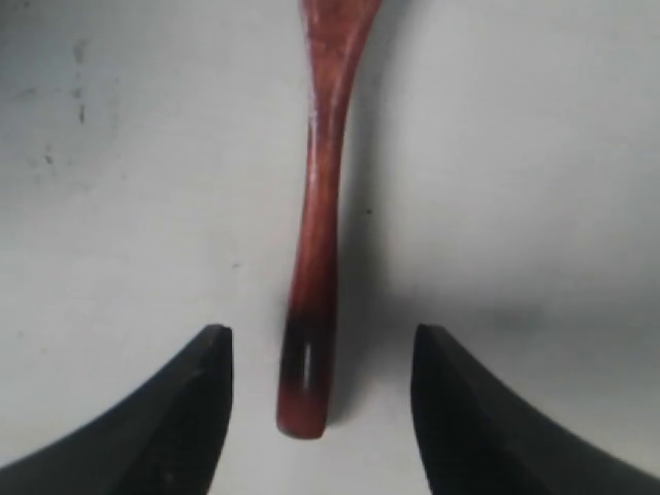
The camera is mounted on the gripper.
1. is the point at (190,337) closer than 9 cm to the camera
No
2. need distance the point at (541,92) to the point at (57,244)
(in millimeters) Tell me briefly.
The distance separating the point at (541,92) and the point at (57,244) is roughly 126 mm.
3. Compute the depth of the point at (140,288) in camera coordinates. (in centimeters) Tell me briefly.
Looking through the camera, the point at (140,288) is about 13.8 cm away.
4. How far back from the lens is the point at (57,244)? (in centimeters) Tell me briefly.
Looking through the camera, the point at (57,244) is about 13.2 cm away.
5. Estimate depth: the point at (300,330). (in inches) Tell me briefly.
The distance between the lens and the point at (300,330) is 5.1 in.
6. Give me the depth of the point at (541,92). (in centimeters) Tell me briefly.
The estimated depth of the point at (541,92) from the camera is 12.1 cm.
